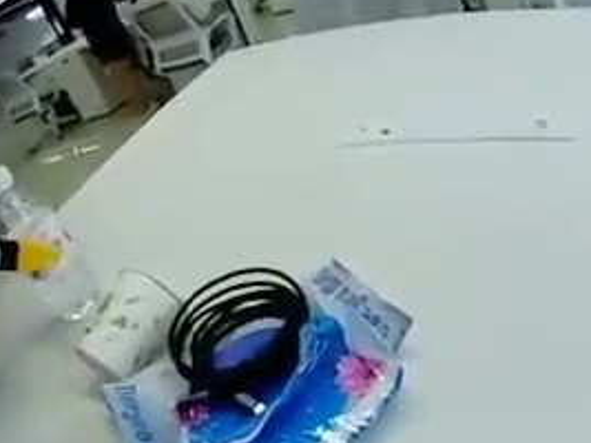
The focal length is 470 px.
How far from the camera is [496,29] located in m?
0.817

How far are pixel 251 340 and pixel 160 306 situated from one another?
76 millimetres

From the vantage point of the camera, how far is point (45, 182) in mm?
3267

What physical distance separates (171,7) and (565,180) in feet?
9.330

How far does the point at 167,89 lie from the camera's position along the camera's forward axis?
384.3 centimetres

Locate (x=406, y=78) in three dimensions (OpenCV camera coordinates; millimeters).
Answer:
(182, -226, 708)

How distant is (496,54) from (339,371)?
0.656 meters

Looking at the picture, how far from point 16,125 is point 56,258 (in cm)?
475.6

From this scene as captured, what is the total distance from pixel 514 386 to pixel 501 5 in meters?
3.035

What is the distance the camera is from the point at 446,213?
41.7cm

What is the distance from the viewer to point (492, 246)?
1.203 ft

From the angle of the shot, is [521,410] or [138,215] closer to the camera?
[521,410]

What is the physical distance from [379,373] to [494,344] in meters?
0.088

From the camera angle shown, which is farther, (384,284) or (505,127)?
(505,127)

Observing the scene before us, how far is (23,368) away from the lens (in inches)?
15.57

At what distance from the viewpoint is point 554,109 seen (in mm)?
520

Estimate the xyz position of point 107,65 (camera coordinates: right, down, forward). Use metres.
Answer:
(-1.502, -1.372, 3.591)

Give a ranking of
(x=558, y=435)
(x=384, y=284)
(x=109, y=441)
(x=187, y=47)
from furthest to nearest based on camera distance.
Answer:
(x=187, y=47) → (x=384, y=284) → (x=109, y=441) → (x=558, y=435)

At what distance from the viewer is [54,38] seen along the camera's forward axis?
447.2 centimetres

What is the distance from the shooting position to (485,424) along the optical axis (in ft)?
0.814

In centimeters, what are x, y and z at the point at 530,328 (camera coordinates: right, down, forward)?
(16.8, 6.6, 29.3)

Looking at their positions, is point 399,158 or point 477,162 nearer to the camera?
point 477,162

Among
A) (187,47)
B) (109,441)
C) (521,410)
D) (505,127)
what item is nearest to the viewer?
(521,410)
